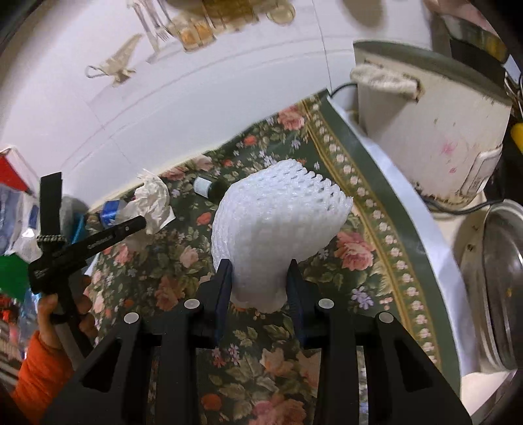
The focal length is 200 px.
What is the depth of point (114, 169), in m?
0.362
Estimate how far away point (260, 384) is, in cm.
15.7
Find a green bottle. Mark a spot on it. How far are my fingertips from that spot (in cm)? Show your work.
Where the fingertips would meet: pixel (257, 271), depth ~ 12.9 cm
Green bottle: pixel (211, 188), depth ~ 30.7 cm
Ahead = object depth - fingertip depth = 30.7 - 12.9 = 17.8 cm
Right of the fingertips ~ -7.0 cm
Down from the fingertips ~ -8.0 cm
Distance = sqrt(ahead**2 + right**2 + down**2) = sqrt(17.8**2 + (-7.0)**2 + (-8.0)**2) = 20.7 cm
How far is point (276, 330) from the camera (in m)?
0.191
